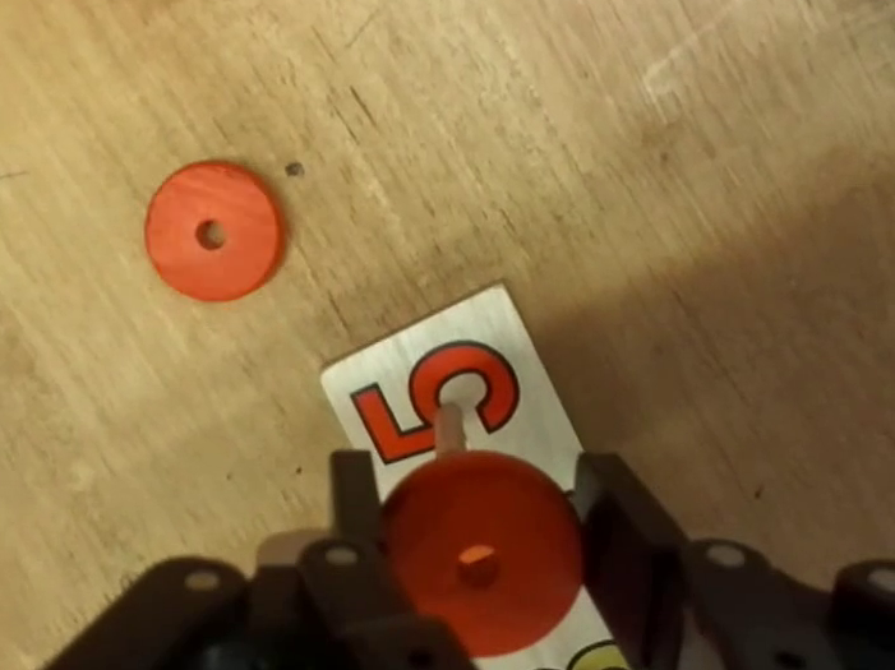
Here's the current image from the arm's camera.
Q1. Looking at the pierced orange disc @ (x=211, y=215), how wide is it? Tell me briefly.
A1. That'd be about 4 cm.

